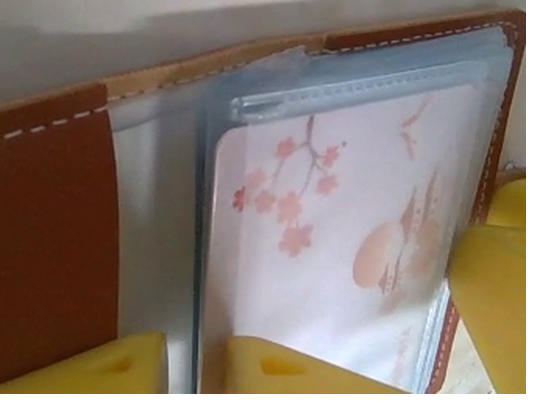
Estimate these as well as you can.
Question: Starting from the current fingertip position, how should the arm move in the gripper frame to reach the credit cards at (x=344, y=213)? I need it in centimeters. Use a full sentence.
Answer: Reaching the credit cards at (x=344, y=213) means the fingers travel 2.4 cm to the right, 1.6 cm up and 1.7 cm forward.

